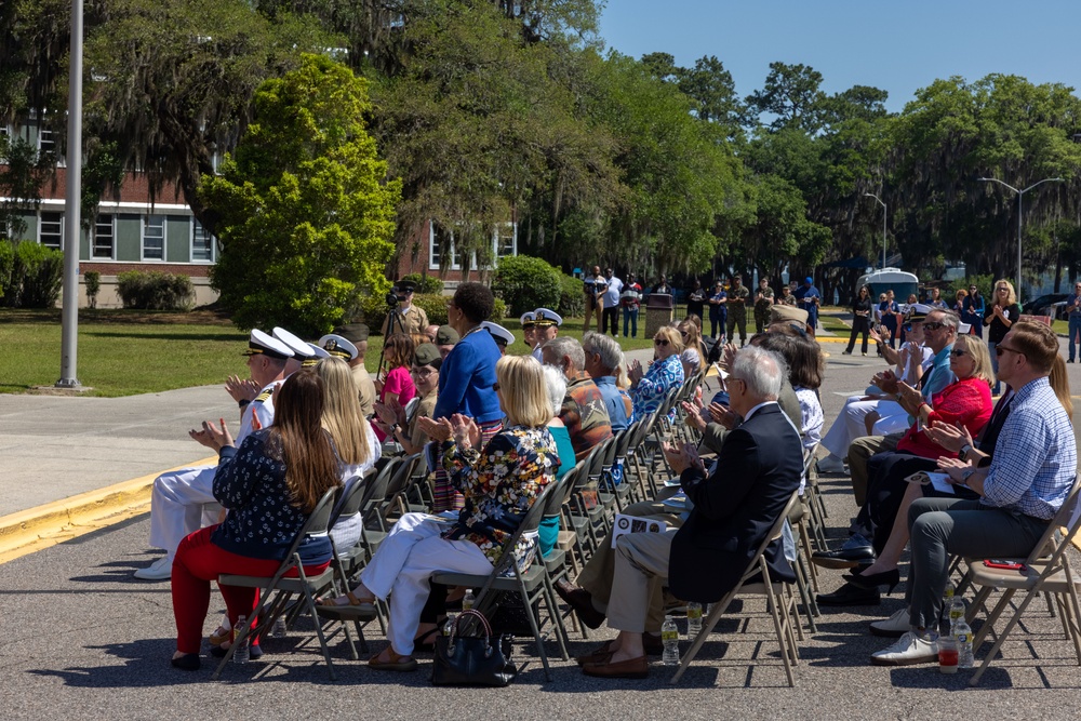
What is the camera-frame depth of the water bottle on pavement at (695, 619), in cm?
600.4
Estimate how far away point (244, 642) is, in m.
5.89
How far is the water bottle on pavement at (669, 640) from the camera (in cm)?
585.9
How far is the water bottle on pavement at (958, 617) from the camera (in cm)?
581.1
